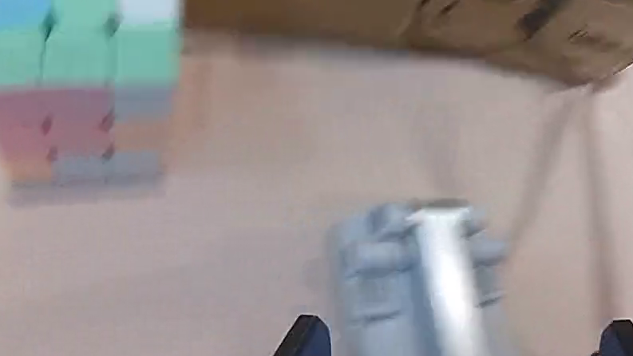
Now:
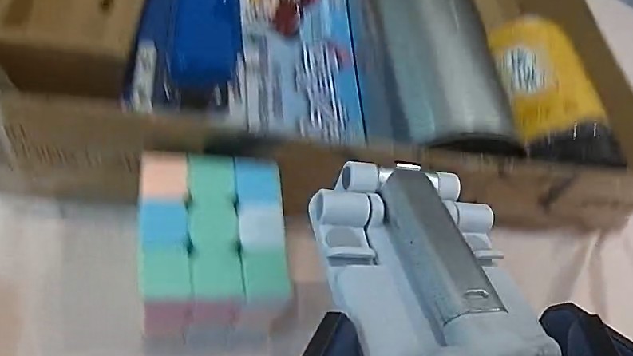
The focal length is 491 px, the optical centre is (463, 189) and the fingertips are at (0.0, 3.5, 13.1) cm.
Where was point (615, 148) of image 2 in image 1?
out of view
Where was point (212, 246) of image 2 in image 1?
[80, 24]
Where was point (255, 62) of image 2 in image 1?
out of view
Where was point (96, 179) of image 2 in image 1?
out of view
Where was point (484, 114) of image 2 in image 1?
out of view
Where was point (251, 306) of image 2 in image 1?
[121, 98]
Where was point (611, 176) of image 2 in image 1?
[608, 2]
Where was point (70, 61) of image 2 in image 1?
out of view
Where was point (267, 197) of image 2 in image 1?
out of view
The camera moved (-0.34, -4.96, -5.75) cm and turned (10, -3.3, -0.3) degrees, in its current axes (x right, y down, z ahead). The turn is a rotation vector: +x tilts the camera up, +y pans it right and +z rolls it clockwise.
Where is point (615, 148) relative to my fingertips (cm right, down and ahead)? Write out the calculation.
Match in image 1: out of view, so can't triangulate
Depth by eye ≈ 31.3 cm
Right of the camera ≈ 10.0 cm
Down from the camera ≈ -2.8 cm
From the fingertips = (right, down, depth) - fingertips = (10.0, -2.8, 31.3) - (0.0, 3.5, 13.1) = (10.0, -6.3, 18.2) cm
Is that point where the fingertips would close? no
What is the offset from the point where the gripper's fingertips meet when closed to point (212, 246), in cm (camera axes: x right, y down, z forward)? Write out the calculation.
Match in image 1: (80, 24)
Lens distortion: too large to triangulate
Depth by eye ≈ 16.7 cm
Right of the camera ≈ -9.5 cm
Down from the camera ≈ 2.2 cm
From the fingertips = (right, down, depth) - fingertips = (-9.5, 2.2, 16.7) - (0.0, 3.5, 13.1) = (-9.5, -1.3, 3.6) cm
Is that point where the fingertips would close? no
